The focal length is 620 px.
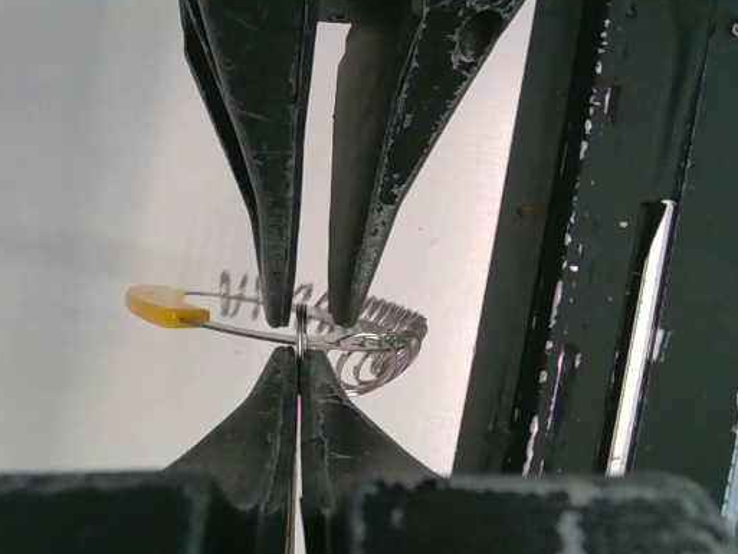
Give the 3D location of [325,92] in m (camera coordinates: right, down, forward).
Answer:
(-0.025, -0.103, 0.348)

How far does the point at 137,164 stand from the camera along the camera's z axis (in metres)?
0.344

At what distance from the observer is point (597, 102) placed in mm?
371

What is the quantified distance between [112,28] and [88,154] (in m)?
0.074

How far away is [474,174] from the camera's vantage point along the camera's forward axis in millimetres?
366

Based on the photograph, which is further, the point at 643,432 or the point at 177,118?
the point at 643,432

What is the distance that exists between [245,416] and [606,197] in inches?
12.63

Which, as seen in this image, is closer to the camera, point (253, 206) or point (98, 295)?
point (253, 206)

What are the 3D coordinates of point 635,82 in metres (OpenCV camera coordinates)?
(0.151, -0.111, 0.373)

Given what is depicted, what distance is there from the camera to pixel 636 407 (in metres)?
0.372

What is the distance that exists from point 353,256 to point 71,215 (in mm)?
263

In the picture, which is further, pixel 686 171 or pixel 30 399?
pixel 686 171

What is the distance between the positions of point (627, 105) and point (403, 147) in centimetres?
29.7

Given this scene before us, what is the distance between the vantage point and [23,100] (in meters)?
0.337

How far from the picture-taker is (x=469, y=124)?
366mm

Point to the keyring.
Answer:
(392, 334)

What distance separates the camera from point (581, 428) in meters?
0.371

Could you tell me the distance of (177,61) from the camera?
1.138 ft
